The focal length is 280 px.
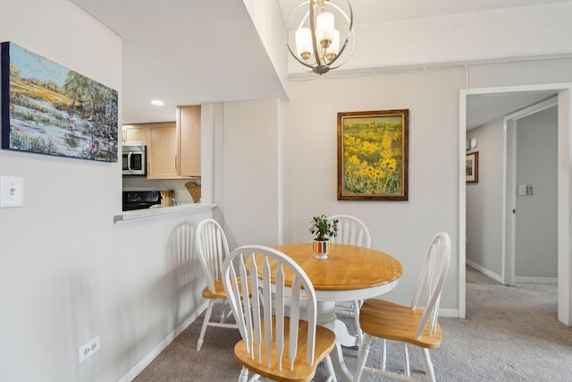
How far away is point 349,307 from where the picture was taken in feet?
8.84

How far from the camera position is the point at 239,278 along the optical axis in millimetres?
2350

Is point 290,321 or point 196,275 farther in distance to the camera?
point 196,275

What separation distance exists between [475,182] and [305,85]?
3097mm

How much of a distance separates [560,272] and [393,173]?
169 centimetres

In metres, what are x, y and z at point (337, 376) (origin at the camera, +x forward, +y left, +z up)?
(1.74, -0.32, -1.14)

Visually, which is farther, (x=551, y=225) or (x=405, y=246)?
(x=551, y=225)

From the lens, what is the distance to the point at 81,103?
1.35m

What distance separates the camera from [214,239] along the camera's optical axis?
2342mm

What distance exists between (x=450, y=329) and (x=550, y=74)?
2.36m

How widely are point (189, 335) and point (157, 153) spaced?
2.50m

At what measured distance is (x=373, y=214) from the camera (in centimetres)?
273

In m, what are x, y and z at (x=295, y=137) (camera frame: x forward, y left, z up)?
(2.87, -0.10, 0.55)

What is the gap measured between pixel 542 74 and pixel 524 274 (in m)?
2.46

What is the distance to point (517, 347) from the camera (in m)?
2.09

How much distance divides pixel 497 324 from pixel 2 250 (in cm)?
335

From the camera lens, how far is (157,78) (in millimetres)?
2283

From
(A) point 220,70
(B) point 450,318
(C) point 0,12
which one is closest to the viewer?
(C) point 0,12

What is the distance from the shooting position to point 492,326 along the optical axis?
2.39m

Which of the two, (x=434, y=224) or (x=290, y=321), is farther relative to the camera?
(x=434, y=224)

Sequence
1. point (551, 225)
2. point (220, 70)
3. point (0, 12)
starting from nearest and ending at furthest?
point (0, 12) < point (220, 70) < point (551, 225)

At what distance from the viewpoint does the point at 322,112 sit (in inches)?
110

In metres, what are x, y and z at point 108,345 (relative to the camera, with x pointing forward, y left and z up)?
(1.57, 1.00, -0.87)
